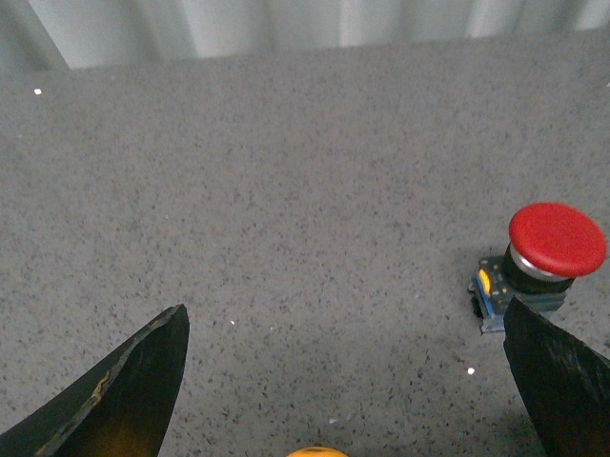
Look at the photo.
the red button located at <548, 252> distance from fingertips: 4.2 inches.
